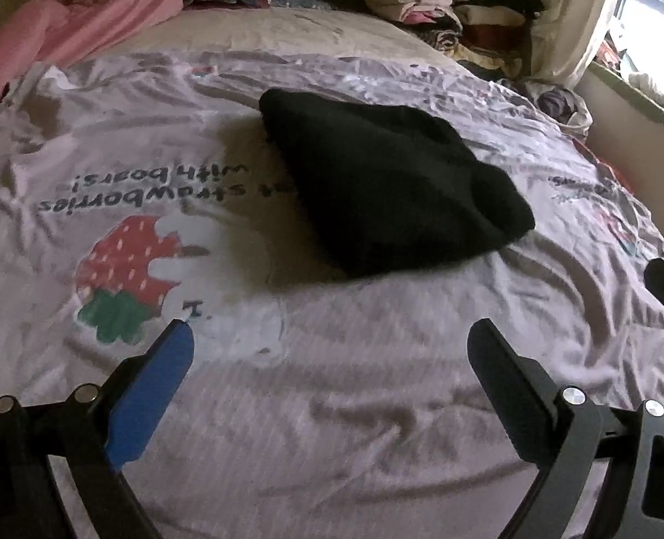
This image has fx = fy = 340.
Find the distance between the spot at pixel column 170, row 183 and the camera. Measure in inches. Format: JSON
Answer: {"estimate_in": 10.8}
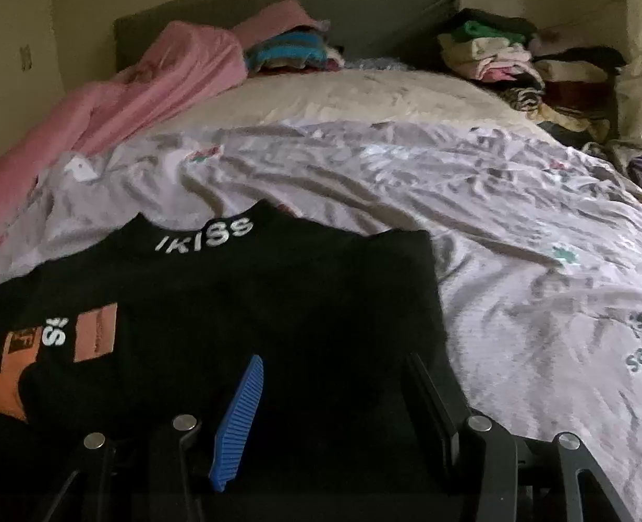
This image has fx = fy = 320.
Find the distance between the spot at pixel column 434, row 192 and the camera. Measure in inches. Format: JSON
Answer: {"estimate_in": 13.4}
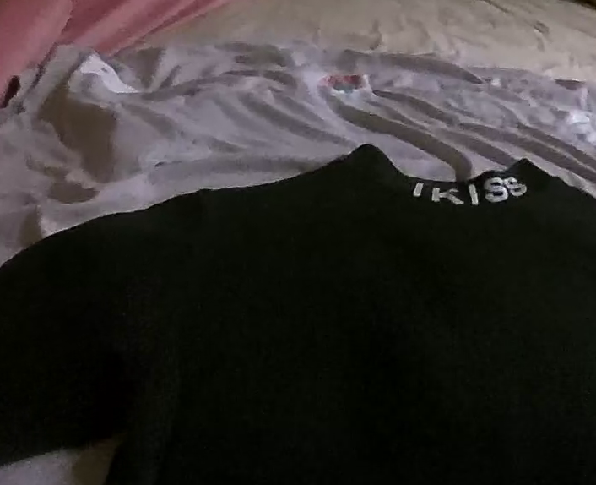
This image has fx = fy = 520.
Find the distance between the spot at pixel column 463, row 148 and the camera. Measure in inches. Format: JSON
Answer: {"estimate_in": 17.5}
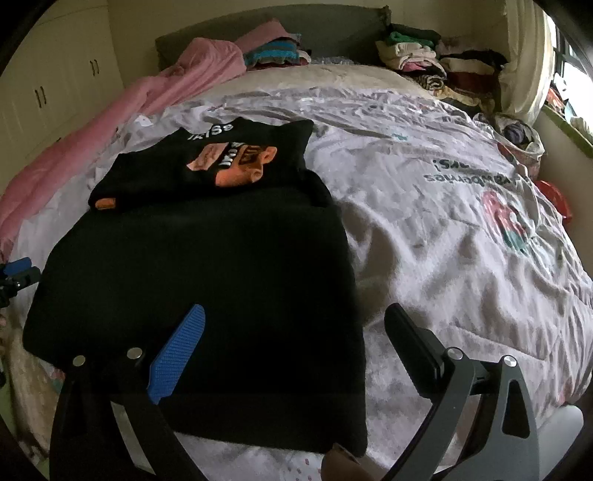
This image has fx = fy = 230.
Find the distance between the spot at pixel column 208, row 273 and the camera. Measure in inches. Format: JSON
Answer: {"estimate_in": 6.7}
